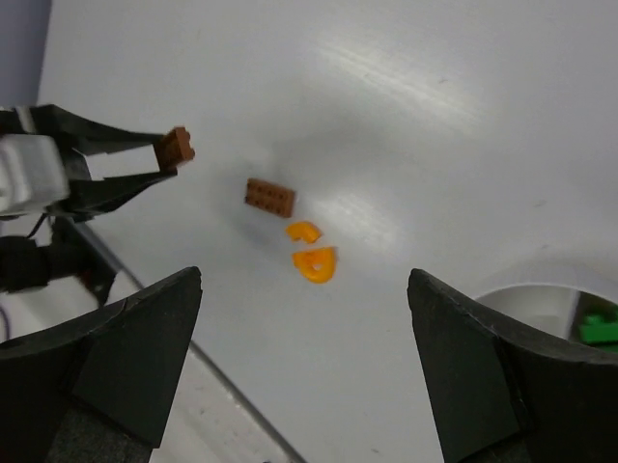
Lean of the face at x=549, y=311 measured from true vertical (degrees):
83°
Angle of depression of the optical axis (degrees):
57°
